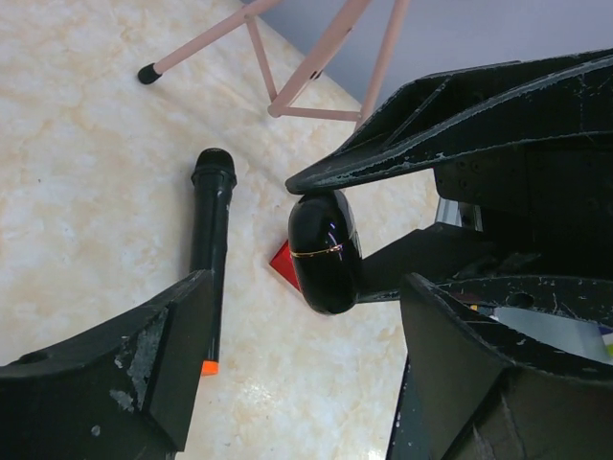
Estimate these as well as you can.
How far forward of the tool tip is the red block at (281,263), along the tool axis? Roughly 7.9 in ahead of the tips.
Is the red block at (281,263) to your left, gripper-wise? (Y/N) Y
